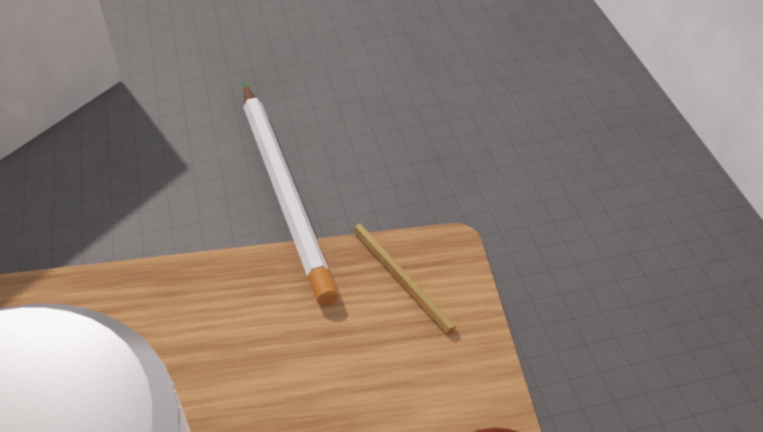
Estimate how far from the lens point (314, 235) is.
about 33.0 cm
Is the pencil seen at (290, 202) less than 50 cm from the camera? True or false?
true
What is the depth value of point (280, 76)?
about 41.0 cm
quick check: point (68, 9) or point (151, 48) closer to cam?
point (68, 9)
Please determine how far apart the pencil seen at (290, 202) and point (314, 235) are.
about 1.9 cm
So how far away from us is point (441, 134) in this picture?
about 38.1 cm
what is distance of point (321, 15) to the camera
about 44.6 cm
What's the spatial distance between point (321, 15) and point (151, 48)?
about 9.3 cm
